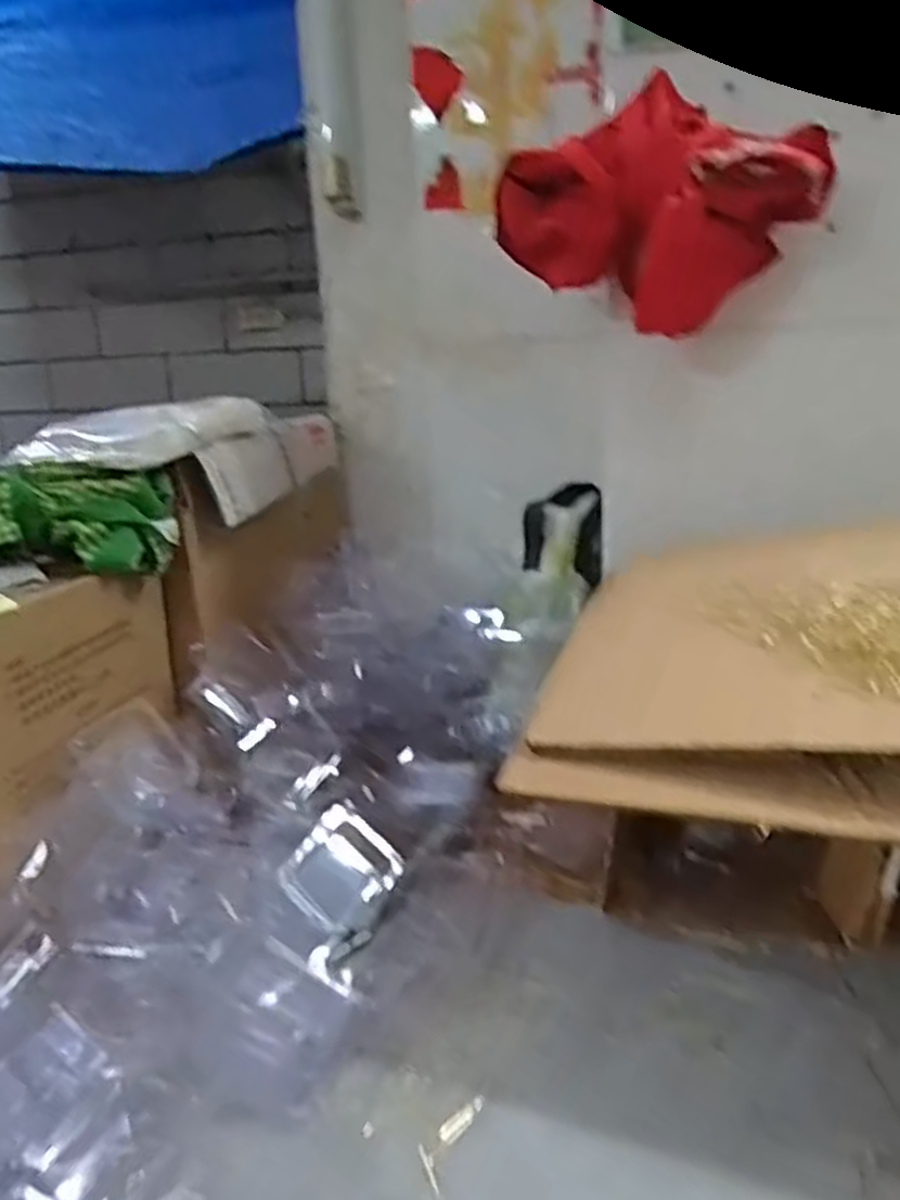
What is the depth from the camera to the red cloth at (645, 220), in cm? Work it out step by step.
Opposite edges: (506, 160), (778, 254)
Physical span across the line of sight ≈ 24.2 cm
Span in pixels = √((778 − 506)² + (254 − 160)²) = 288 px
Focal length ≈ 860 px
Distance from the camera = focal length × physical span ÷ span in pixels = 860 × 24.2 ÷ 288 = 72.3 cm
